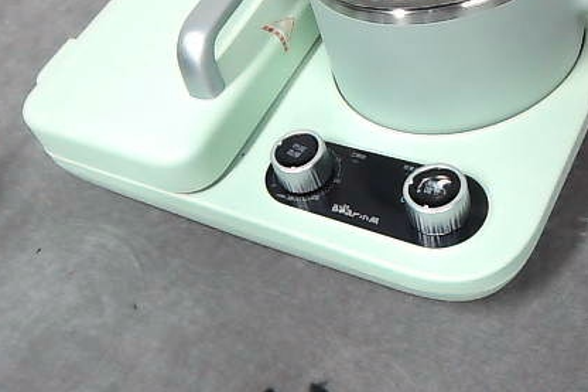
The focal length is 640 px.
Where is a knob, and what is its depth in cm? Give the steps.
Location: (300, 159)
Endpoints: (289, 135), (316, 189)
Span in the image = sqrt((316 - 289)^2 + (189 - 135)^2) = 60 px
True span: about 3.7 cm
Distance from the camera = focal length * true span / span in the image = 640 * 3.7 / 60 = 39.5 cm
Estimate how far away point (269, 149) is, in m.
0.403
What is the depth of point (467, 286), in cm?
32.2
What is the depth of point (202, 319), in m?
0.415
